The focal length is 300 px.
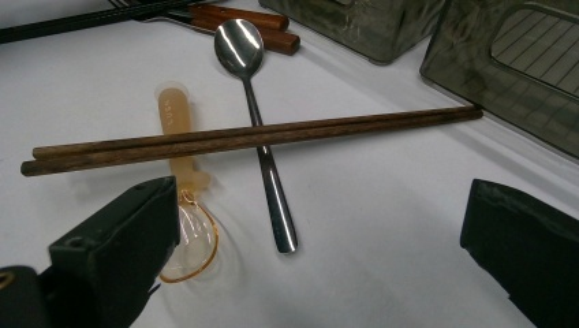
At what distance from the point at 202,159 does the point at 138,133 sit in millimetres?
50

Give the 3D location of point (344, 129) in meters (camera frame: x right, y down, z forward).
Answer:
(0.031, -0.019, 0.165)

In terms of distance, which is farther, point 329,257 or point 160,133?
point 160,133

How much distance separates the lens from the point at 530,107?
160 millimetres

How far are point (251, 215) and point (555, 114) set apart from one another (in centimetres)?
16.6

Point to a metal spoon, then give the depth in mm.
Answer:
(264,151), 169 mm

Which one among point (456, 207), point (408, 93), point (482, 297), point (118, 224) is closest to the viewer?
point (118, 224)

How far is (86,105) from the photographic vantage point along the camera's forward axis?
0.669ft

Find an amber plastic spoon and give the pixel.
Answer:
[183,198]

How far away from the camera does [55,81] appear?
0.733 ft

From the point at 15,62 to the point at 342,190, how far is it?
0.283 metres

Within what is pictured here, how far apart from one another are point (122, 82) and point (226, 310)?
182mm

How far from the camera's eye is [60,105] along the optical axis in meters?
0.205

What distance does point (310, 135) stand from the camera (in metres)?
0.162

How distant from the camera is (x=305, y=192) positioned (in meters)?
0.154

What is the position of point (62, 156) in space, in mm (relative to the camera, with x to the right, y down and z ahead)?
(-109, -4, 141)

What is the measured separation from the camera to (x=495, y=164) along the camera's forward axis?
15.9 cm

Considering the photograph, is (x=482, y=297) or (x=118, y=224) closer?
(x=118, y=224)

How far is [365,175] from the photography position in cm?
15.8
